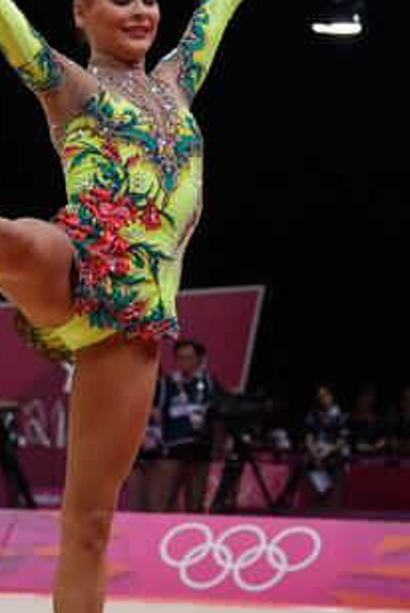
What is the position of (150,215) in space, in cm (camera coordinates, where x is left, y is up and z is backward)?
(12, 20, -443)

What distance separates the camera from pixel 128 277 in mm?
4340

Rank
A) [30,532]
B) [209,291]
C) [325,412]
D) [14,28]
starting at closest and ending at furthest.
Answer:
1. [14,28]
2. [30,532]
3. [325,412]
4. [209,291]

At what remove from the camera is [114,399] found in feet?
14.3

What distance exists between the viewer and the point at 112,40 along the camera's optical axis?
4583 mm

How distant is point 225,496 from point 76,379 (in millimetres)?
11325

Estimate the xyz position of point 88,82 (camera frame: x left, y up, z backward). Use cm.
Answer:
(26, 49, -448)

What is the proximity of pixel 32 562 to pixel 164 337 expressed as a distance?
6931 mm

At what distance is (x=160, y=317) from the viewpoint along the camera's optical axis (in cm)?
439

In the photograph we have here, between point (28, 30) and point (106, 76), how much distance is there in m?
0.28

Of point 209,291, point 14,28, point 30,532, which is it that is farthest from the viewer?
point 209,291

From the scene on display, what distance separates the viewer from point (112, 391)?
14.3 feet

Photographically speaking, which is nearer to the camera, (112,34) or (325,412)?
(112,34)

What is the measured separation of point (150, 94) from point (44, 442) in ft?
53.1

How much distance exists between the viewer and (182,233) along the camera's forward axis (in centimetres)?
456

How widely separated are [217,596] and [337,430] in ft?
22.0

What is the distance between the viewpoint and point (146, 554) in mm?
10984

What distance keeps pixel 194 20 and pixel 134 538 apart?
21.4 feet

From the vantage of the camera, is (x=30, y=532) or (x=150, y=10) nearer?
(x=150, y=10)

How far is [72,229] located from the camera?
4.30 meters

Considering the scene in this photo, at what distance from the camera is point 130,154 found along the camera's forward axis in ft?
14.5

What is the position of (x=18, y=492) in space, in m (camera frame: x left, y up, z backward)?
(1.59, -1.59, -17.53)

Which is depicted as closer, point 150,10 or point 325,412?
point 150,10
